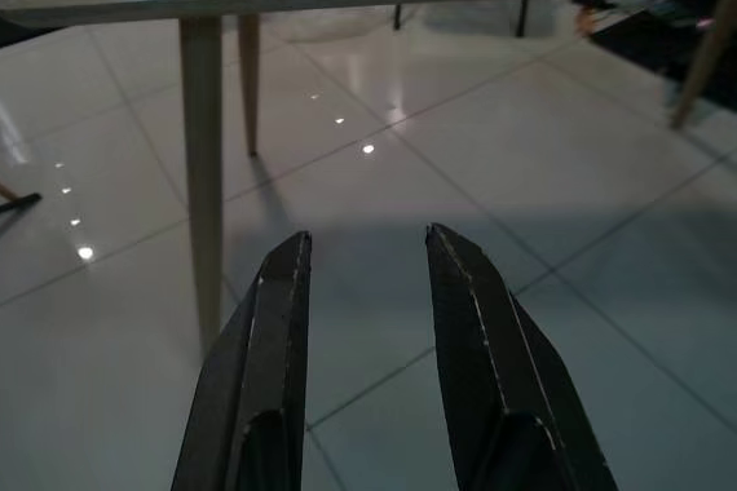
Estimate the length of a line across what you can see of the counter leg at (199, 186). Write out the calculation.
True size: about 4.1 cm
Edge pixels: (186, 186), (221, 186)
Apparent size = 221 - 186 = 35 px
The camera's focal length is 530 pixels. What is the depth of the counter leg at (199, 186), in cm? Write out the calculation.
Distance = focal length * true size / apparent size = 530 * 4.1 / 35 = 62.1 cm
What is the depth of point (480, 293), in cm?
8.2
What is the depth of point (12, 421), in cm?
84.5
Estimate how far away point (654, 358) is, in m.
0.861
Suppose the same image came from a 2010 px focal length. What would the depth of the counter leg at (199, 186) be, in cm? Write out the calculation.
Distance = focal length * true size / apparent size = 2010 * 4.1 / 35 = 235.5 cm
